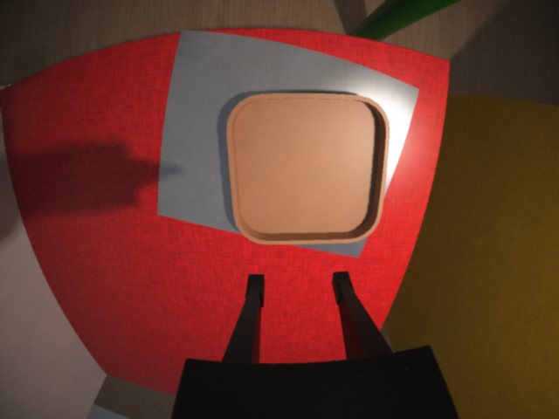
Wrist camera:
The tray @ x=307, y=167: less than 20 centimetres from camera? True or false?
False

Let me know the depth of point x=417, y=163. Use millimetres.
About 347 millimetres

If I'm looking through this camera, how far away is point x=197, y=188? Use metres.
About 0.369 metres

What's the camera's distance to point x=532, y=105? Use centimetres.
About 32.2 centimetres

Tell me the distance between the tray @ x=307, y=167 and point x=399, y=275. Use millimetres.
About 279 millimetres

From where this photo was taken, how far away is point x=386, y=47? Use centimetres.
About 27.9 centimetres

